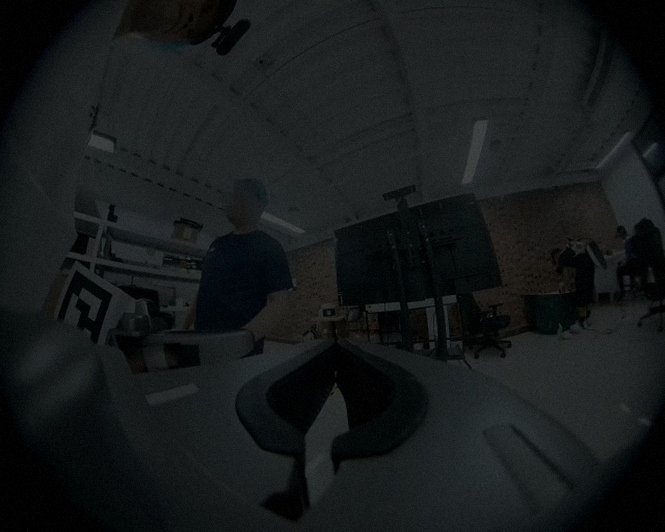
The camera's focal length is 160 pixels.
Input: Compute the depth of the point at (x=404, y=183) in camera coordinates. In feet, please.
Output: 8.0
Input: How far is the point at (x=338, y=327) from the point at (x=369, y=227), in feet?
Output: 8.0
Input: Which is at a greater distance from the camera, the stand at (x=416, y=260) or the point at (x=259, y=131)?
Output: point at (x=259, y=131)
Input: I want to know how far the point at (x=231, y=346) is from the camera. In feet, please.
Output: 0.4
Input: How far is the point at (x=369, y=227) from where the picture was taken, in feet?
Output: 4.0
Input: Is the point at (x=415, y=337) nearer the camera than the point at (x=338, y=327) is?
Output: yes
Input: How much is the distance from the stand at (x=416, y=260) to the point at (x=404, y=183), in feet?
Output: 7.2
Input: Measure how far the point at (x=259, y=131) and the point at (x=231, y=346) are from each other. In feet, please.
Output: 6.3
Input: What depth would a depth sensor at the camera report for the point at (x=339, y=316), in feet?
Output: 8.9
